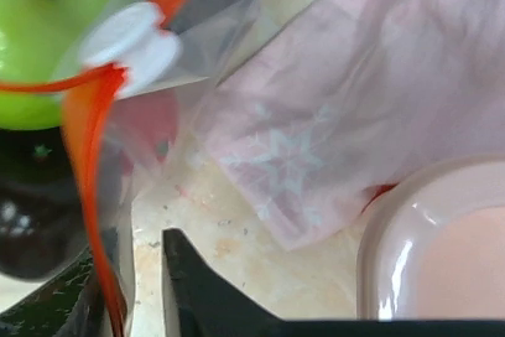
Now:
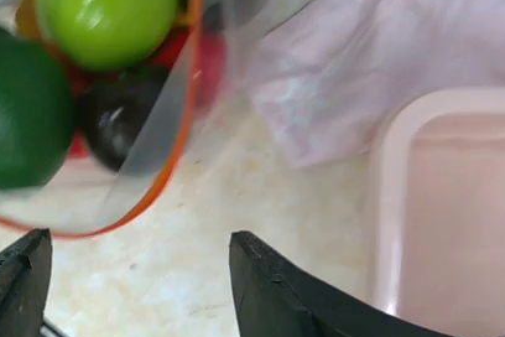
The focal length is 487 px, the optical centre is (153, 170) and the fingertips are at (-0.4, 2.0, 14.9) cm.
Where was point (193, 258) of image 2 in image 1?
out of view
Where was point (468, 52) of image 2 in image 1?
out of view
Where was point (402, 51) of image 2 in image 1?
[426, 86]
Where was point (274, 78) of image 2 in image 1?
[248, 132]
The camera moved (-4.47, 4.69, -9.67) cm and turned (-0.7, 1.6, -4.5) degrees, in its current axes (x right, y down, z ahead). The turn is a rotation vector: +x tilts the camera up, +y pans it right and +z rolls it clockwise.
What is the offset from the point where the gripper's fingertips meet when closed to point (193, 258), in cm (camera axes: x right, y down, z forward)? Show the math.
Match in image 1: out of view, so can't triangulate
Depth by eye ≈ 38.8 cm
Right of the camera = (x - centre x) · depth / focal length = (193 - 153) · 38.8 / 487 = 3.2 cm
Down from the camera = (y - centre y) · depth / focal length = (258 - 170) · 38.8 / 487 = 7.0 cm
Offset = (right, down, depth) - fingertips = (3.2, 7.0, 38.8) - (-0.4, 2.0, 14.9) = (3.6, 5.0, 23.9) cm
If I closed now, would that point be between the fingertips? no
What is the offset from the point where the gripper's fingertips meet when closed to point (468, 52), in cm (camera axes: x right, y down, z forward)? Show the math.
Match in image 1: out of view, so can't triangulate
Depth by eye ≈ 29.0 cm
Right of the camera ≈ 19.1 cm
Down from the camera ≈ -7.1 cm
Offset = (right, down, depth) - fingertips = (19.1, -7.1, 29.0) - (-0.4, 2.0, 14.9) = (19.5, -9.1, 14.1) cm
If I closed now, would that point be between the fingertips? no
